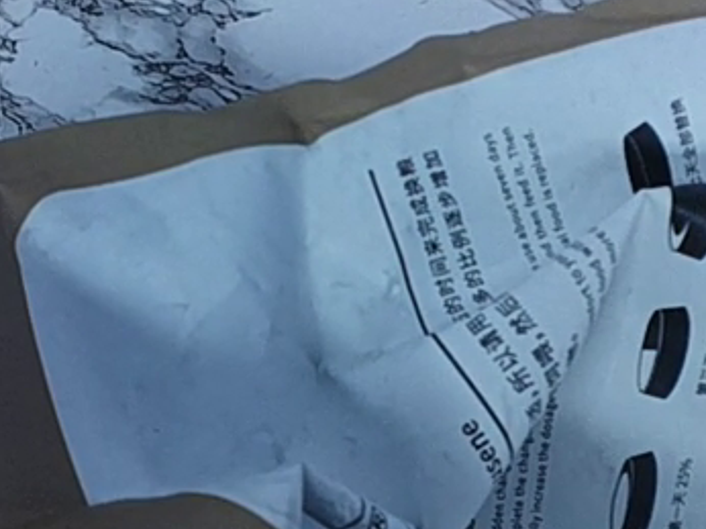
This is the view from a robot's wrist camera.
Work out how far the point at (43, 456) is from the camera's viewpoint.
Close to 9.3 cm.
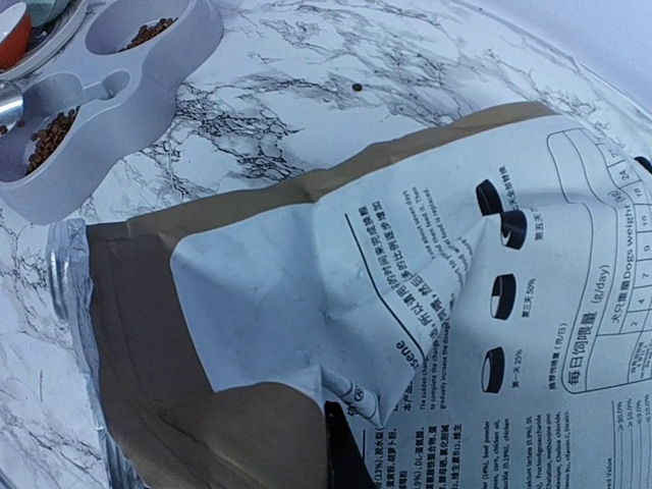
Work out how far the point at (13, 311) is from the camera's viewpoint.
Close to 24.0 cm.
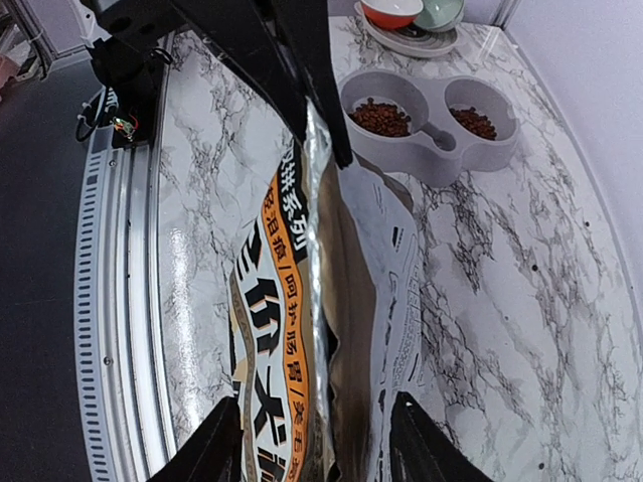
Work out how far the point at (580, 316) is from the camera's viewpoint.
Close to 40.6 cm.
